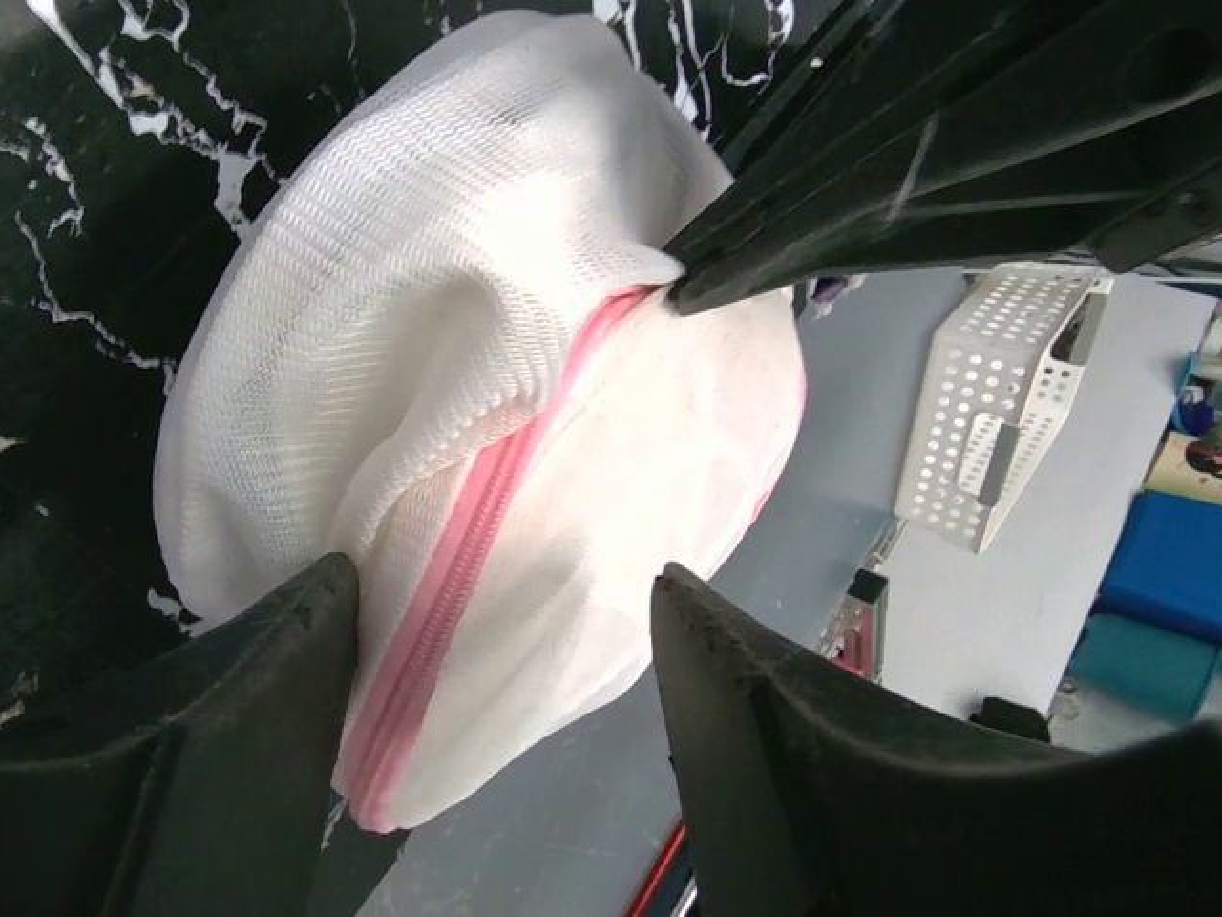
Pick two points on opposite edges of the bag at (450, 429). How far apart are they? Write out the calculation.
Real size: about 10.8 cm
Endpoints: (210, 619), (669, 258)
Size in pixels = sqrt((669 - 210)^2 + (619 - 258)^2) = 584 px
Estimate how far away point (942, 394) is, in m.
0.69
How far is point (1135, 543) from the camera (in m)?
2.19
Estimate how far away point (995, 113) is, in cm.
11.6
